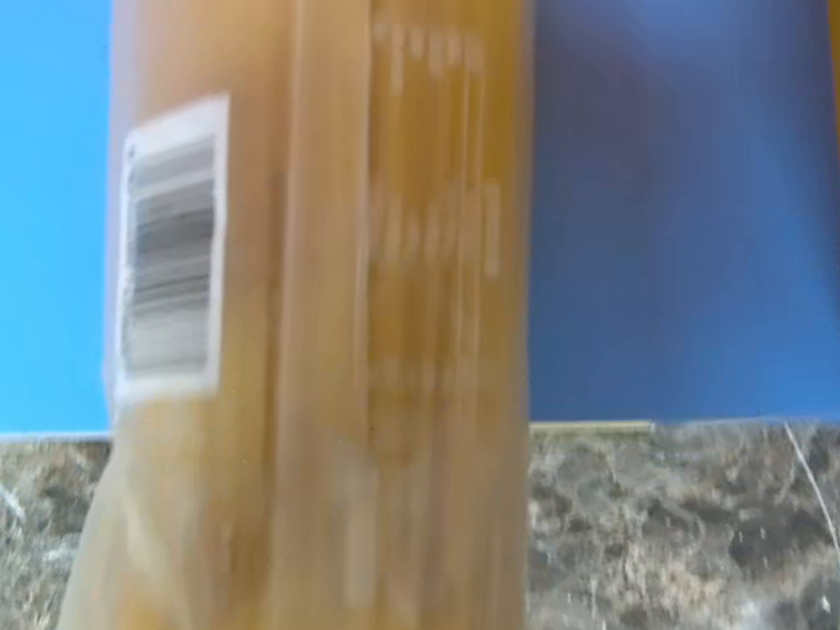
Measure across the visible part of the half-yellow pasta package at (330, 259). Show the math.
True size ~ 6.2 cm
Opposite edges: (111, 254), (527, 265)
Size in pixels = sqrt((527 - 111)**2 + (265 - 254)**2) = 416 px
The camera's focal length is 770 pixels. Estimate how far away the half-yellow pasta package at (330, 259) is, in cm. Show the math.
Distance from the camera = focal length * true size / size in pixels = 770 * 6.2 / 416 = 11.5 cm
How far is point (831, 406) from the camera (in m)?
0.130
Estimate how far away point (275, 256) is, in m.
0.104
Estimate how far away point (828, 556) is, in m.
0.255
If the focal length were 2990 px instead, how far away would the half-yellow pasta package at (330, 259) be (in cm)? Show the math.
Distance from the camera = focal length * true size / size in pixels = 2990 * 6.2 / 416 = 44.6 cm
